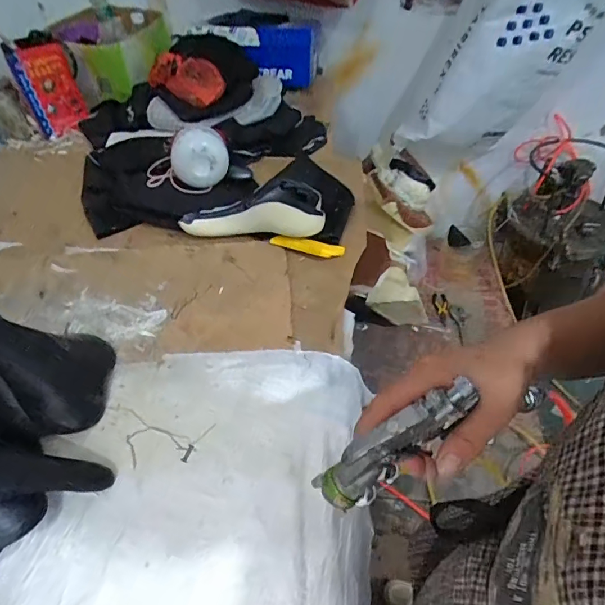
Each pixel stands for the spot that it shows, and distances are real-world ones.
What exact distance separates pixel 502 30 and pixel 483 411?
1229 mm

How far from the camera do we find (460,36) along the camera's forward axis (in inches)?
44.15

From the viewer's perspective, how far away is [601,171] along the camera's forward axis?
148.8cm

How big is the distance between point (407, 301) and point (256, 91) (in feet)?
2.336

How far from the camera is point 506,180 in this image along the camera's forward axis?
1.725m

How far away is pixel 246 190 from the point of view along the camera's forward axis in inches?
34.41

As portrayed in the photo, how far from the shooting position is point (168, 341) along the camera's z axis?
0.701 metres

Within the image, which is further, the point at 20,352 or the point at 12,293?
the point at 12,293

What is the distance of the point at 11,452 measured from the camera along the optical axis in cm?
51.1

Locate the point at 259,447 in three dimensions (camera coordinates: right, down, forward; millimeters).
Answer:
(-57, 192, 592)

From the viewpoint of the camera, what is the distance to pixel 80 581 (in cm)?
50.2

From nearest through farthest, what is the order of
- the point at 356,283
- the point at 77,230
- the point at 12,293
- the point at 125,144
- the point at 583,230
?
1. the point at 12,293
2. the point at 77,230
3. the point at 125,144
4. the point at 356,283
5. the point at 583,230

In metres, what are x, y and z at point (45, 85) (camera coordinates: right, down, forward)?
(-0.568, -0.480, 0.990)

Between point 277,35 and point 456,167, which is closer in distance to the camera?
point 277,35

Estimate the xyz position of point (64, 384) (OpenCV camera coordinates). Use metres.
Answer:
(-0.314, 0.108, 0.592)

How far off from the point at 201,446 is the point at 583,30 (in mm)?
1357

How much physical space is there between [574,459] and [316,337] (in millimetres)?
457

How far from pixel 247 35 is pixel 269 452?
983mm

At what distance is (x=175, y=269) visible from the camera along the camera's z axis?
0.766 m

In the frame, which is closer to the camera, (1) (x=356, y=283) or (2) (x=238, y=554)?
(2) (x=238, y=554)

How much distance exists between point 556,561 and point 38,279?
804 mm

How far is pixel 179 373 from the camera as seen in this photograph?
2.158 ft

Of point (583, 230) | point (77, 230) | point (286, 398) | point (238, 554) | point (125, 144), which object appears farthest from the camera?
point (583, 230)
